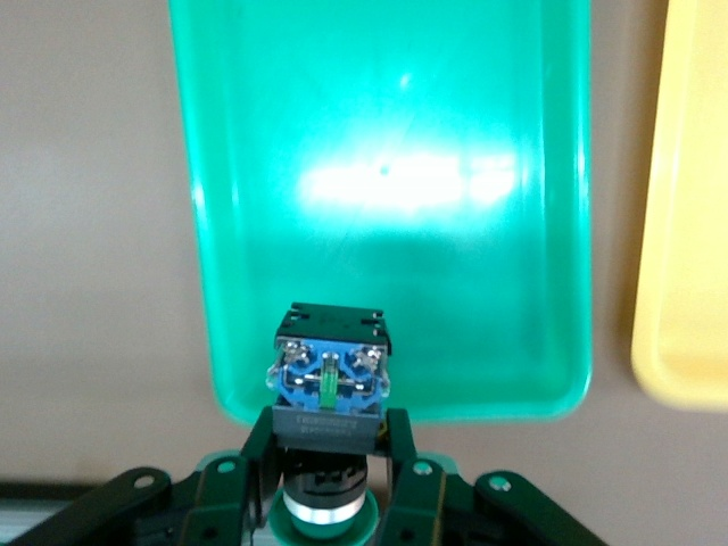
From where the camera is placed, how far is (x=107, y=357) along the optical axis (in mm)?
334

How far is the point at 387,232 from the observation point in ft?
0.991

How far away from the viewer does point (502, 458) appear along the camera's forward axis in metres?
0.319

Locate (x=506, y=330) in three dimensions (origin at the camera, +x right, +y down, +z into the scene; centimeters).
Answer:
(9.7, 3.8, 30.5)

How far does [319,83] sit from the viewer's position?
293 mm

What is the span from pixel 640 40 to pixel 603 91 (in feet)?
0.120

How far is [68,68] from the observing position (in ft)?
1.005

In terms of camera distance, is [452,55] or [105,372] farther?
[105,372]

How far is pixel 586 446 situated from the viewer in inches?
12.31

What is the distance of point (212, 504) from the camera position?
9.9 cm

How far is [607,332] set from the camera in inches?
11.82

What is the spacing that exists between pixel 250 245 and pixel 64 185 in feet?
0.479

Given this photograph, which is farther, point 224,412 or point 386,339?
point 224,412

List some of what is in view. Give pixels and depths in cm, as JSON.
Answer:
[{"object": "green tray", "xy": [489, 137], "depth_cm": 28.8}]

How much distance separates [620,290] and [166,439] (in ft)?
1.149

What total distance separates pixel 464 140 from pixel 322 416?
0.219 meters

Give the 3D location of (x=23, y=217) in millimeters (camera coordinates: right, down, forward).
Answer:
(-256, -43, 325)
